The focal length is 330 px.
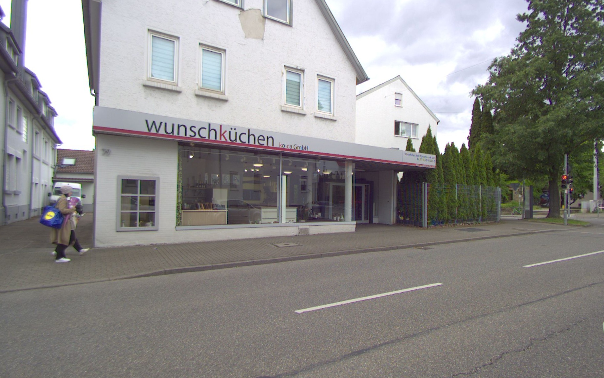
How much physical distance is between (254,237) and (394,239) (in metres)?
4.69

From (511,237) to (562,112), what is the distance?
13.5m

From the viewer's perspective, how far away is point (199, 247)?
884 cm

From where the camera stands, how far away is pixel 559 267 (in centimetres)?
686

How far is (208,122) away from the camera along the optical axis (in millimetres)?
9861

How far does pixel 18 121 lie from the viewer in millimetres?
17517

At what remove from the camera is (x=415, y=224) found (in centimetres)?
1605

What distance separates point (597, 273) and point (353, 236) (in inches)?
259

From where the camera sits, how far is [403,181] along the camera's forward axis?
17319mm

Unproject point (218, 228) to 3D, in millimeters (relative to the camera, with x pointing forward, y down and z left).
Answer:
(10527, 1217, 2711)

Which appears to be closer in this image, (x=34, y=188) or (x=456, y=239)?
(x=456, y=239)

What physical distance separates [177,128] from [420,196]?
464 inches

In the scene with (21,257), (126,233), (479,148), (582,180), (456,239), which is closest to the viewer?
(21,257)

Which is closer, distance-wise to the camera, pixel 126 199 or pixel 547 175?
pixel 126 199

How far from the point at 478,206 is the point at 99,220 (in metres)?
18.6

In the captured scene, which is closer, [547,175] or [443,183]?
[443,183]

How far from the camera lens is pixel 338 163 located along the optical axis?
15.7 m

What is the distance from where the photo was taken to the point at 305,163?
52.9 feet

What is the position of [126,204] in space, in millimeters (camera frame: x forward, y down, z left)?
(9597, 433, 5152)

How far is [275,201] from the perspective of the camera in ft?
39.8

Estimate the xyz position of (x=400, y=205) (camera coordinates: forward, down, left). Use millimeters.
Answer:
(17145, 834, -5192)

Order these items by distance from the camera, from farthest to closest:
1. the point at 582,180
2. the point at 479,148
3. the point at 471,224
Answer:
the point at 582,180 → the point at 479,148 → the point at 471,224

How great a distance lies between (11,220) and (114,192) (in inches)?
460
